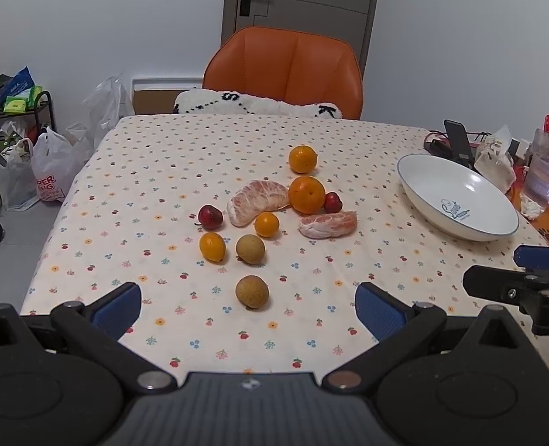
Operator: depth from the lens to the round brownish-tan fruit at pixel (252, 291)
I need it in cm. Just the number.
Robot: 25.4
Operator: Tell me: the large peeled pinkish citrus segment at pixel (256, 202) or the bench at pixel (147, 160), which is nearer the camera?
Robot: large peeled pinkish citrus segment
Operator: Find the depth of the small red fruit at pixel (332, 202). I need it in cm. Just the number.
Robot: 37.5
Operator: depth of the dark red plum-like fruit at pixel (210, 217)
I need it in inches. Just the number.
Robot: 12.7
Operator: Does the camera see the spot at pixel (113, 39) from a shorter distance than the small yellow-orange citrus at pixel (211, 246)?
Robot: nope
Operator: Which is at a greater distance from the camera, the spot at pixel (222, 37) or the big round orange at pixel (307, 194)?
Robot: spot at pixel (222, 37)
